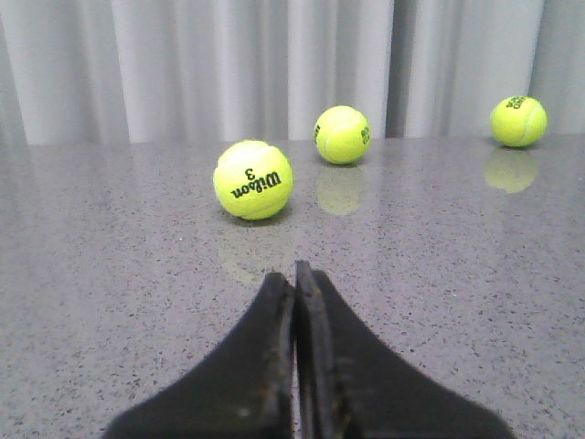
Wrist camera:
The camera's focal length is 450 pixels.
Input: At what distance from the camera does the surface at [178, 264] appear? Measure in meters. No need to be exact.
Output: 0.33 meters
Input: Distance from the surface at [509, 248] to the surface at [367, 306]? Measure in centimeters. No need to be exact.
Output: 14 centimeters
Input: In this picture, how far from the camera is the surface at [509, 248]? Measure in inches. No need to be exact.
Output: 14 inches
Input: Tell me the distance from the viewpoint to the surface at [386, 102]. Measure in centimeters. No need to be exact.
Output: 67 centimeters
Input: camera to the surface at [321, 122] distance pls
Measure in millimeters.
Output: 535 millimeters
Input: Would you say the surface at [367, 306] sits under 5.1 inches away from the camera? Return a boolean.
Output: false
